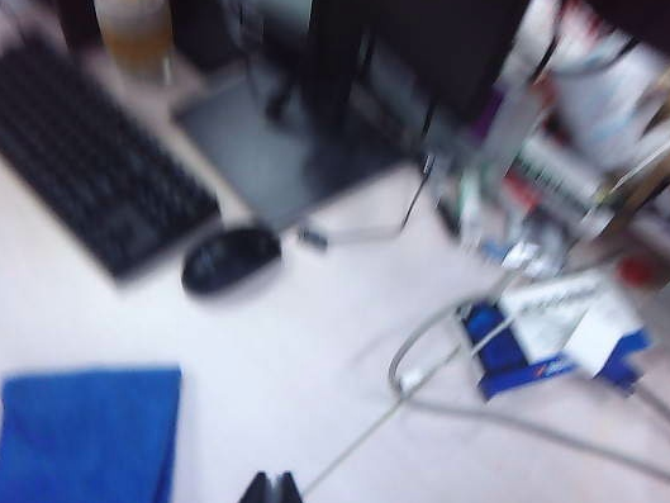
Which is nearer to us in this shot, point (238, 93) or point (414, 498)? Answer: point (414, 498)
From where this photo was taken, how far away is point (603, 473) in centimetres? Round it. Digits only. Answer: 54
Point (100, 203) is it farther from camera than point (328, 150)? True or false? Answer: false
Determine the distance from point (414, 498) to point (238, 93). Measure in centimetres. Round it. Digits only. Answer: 53
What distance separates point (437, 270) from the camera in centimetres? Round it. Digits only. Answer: 65
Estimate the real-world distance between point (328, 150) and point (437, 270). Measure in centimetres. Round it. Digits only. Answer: 20
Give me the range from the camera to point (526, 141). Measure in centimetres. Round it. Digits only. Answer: 68
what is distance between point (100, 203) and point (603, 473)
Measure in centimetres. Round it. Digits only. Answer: 57
